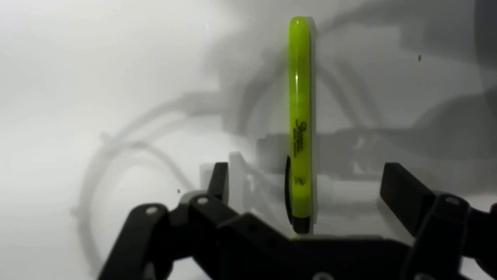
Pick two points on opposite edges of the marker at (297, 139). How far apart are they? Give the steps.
Real span ≈ 13.7 cm
Edges: (296, 17), (299, 233)
Span in pixels = √((299 − 296)² + (233 − 17)²) = 216 px
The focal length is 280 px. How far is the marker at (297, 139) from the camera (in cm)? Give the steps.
Distance = focal length × real span / span in pixels = 280 × 13.7 / 216 = 17.8 cm
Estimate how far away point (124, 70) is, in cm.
17.6
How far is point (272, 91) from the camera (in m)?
0.18
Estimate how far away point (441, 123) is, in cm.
18.1
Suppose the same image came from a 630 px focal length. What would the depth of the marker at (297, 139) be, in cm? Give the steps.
Distance = focal length × real span / span in pixels = 630 × 13.7 / 216 = 40.0 cm
